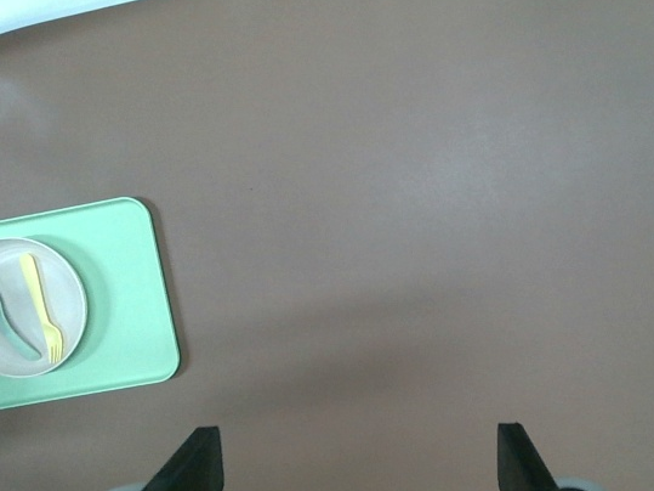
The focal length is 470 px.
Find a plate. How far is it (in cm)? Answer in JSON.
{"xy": [63, 289], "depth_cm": 67.1}
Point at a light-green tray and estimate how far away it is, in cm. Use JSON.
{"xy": [128, 349], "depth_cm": 67.4}
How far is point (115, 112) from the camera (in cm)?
65.1
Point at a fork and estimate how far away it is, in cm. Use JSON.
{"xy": [52, 334], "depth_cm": 67.2}
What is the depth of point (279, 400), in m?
0.669
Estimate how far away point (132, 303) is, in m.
0.668
